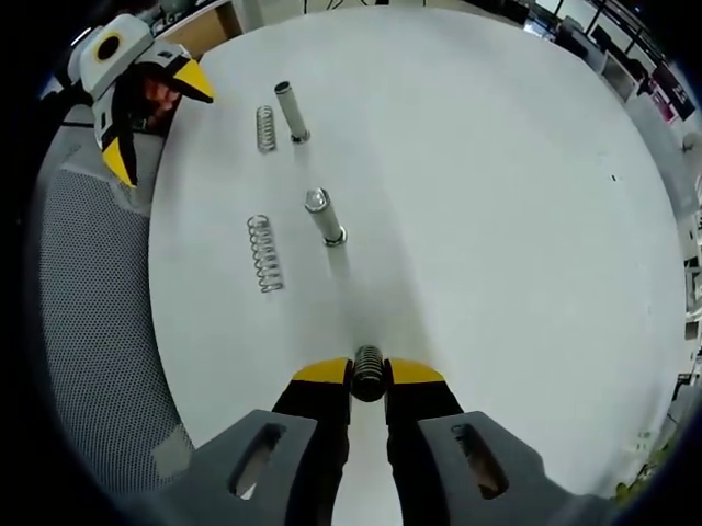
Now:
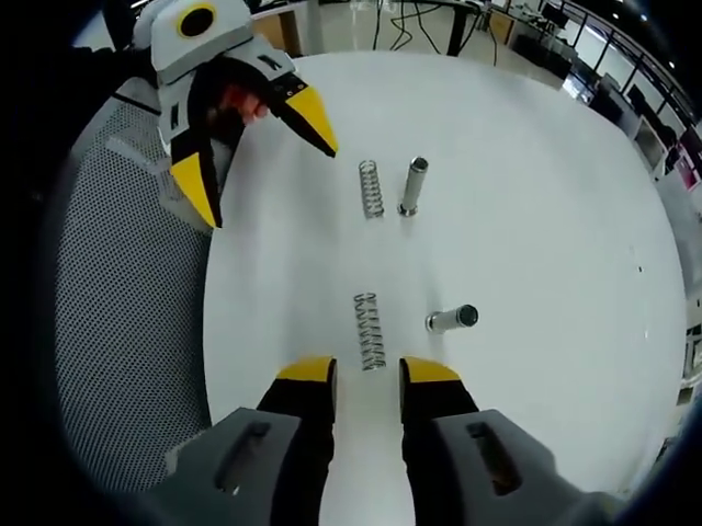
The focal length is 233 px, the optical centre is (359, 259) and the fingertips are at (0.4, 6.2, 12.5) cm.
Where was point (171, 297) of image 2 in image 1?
[126, 284]
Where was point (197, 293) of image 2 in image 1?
[144, 271]
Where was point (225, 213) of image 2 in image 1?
[159, 188]
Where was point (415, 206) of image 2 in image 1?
[305, 132]
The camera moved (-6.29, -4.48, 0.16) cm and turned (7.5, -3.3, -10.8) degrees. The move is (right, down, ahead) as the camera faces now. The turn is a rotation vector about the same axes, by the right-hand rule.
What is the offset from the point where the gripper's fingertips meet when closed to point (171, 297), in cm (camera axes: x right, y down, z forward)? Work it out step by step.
Match in image 1: (126, 284)
Lens distortion: too large to triangulate
Estimated depth ~ 15.7 cm
Right of the camera ~ -16.9 cm
Down from the camera ~ 3.4 cm
Offset = (right, down, depth) - fingertips = (-16.9, 3.4, 15.7) - (0.4, 6.2, 12.5) = (-17.3, -2.8, 3.2) cm
Between the fingers? no
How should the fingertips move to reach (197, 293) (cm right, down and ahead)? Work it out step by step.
Match in image 1: (144, 271)
Lens distortion: too large to triangulate
Estimated depth ~ 18.6 cm
Right of the camera ~ -15.8 cm
Down from the camera ~ 3.3 cm
Offset = (right, down, depth) - fingertips = (-15.8, 3.3, 18.6) - (0.4, 6.2, 12.5) = (-16.2, -2.9, 6.1) cm
Between the fingers? no
